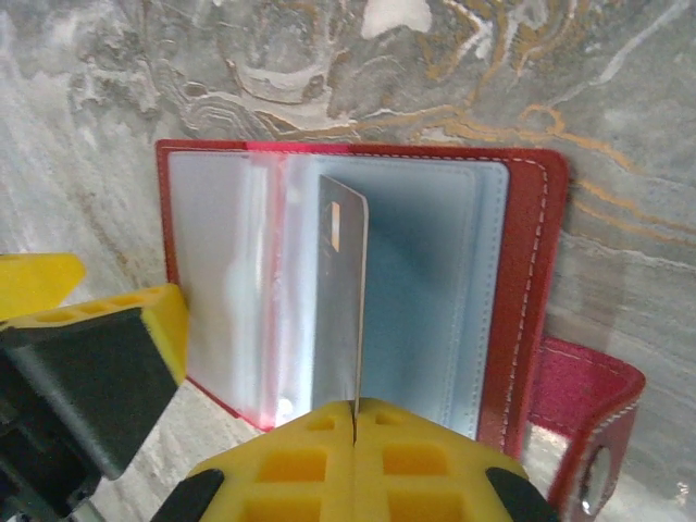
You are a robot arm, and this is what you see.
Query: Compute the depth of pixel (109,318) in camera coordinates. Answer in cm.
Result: About 13.8 cm from the camera.
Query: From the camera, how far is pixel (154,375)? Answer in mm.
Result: It's about 151 mm away.
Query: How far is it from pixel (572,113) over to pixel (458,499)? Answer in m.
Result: Around 0.077 m.
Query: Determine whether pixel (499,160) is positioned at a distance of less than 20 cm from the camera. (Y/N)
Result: Y
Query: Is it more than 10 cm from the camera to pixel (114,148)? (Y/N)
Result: Y
